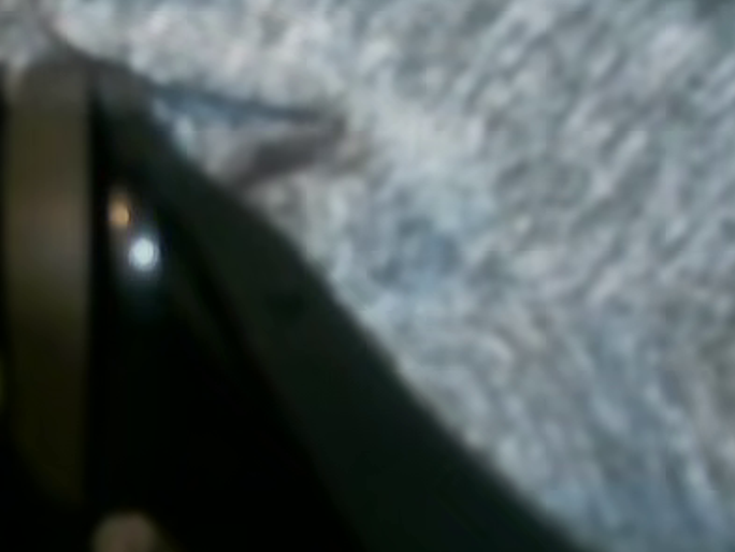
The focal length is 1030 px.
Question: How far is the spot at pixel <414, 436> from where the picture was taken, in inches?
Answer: 3 in

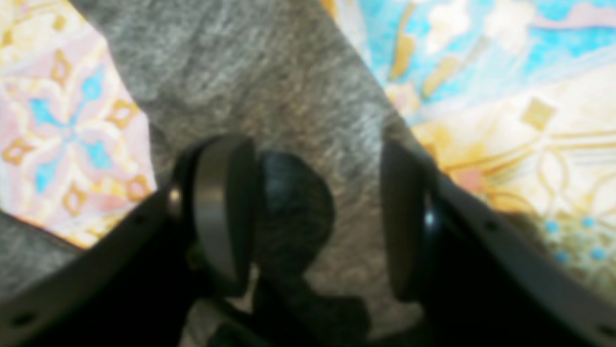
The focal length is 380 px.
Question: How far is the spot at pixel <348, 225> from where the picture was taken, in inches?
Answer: 5 in

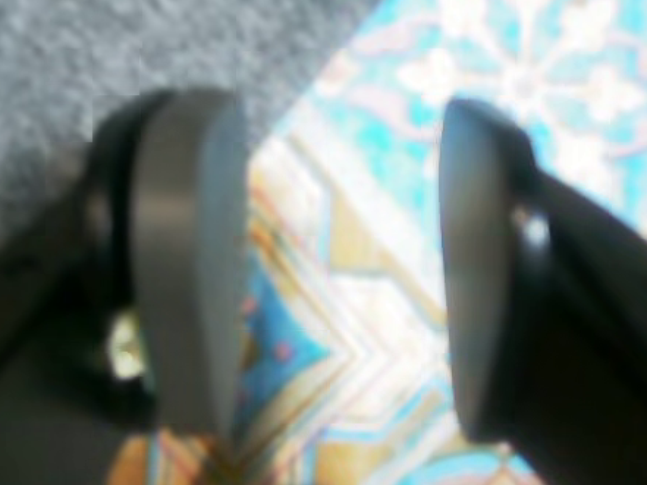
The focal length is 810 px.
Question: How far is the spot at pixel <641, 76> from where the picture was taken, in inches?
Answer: 7 in

